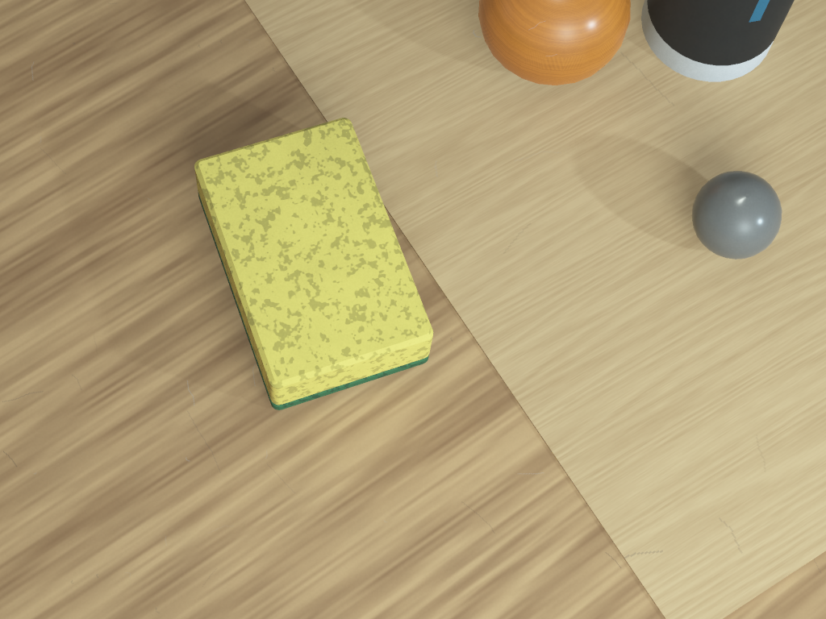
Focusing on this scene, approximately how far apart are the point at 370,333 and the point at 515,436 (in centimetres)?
7.8

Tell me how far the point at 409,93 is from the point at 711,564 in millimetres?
250

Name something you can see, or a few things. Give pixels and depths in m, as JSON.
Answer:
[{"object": "ball", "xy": [736, 214], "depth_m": 0.702}]

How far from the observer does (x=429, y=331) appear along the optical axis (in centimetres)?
67.9

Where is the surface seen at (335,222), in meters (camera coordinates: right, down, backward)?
(-0.033, -0.036, -0.695)

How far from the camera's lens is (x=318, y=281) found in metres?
0.68

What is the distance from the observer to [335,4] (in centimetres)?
77.1

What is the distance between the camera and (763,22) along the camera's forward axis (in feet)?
2.37

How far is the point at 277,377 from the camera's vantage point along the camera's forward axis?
0.67 metres

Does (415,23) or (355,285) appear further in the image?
(415,23)

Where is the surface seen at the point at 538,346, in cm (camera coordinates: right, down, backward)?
(5.4, 1.6, -71.4)

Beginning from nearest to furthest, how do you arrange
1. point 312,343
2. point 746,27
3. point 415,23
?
point 312,343
point 746,27
point 415,23

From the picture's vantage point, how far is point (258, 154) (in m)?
0.70

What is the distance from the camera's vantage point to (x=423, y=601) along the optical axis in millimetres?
671

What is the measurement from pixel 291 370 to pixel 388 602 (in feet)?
0.34

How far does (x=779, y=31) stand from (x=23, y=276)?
36.7cm

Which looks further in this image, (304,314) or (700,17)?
(700,17)

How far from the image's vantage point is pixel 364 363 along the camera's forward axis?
2.223 feet
